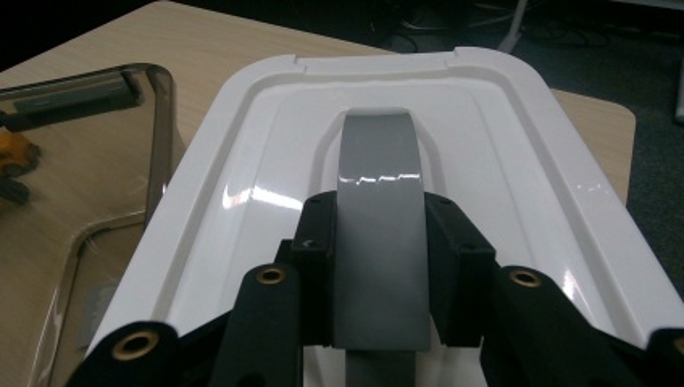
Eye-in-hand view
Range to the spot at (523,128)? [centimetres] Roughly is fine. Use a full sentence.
In camera coordinates, the spot at (523,128) has a depth of 16 centimetres.
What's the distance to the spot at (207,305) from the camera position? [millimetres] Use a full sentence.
The spot at (207,305) appears at a camera distance of 98 millimetres.
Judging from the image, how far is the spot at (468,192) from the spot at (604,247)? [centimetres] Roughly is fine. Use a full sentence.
The distance from the spot at (468,192) to the spot at (604,247) is 5 centimetres.
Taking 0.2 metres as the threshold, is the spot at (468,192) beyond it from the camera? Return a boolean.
false
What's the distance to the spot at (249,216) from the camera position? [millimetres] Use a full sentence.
The spot at (249,216) is at a depth of 131 millimetres.
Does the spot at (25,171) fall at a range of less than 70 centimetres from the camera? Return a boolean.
true
